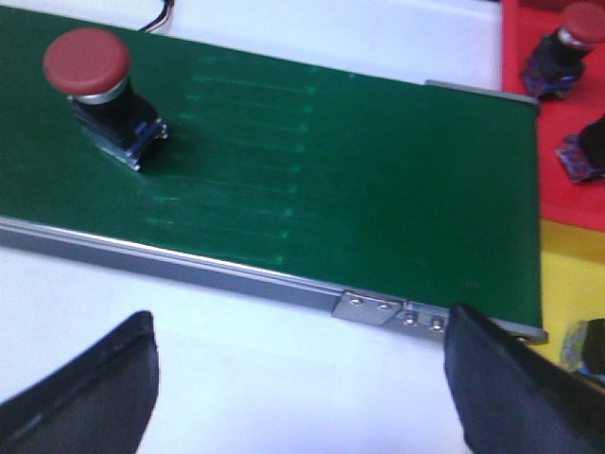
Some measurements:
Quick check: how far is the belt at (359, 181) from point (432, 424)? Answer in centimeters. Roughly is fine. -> Around 16cm, point to point.
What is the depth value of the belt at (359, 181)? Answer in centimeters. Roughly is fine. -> Roughly 28cm from the viewpoint.
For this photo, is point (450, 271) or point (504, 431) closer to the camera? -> Point (504, 431) is nearer.
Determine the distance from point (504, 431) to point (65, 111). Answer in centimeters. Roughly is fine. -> approx 29cm
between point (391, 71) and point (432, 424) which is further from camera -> Point (391, 71).
